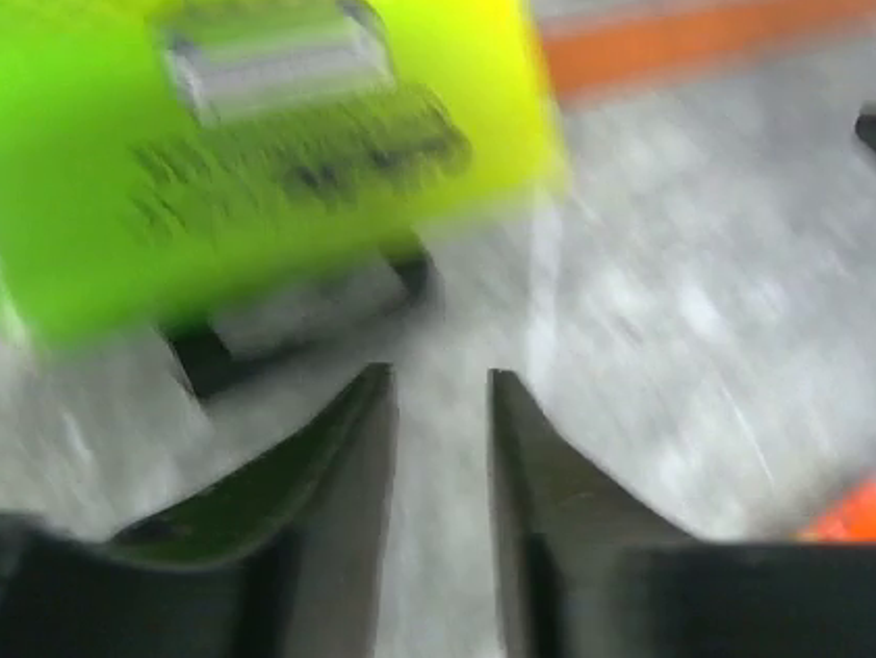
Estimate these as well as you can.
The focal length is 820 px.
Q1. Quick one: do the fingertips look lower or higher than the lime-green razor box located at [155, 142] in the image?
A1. Lower

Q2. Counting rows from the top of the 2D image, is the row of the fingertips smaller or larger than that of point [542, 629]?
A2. Smaller

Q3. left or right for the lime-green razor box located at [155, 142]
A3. Left

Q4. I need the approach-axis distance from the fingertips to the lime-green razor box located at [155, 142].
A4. 0.7 centimeters

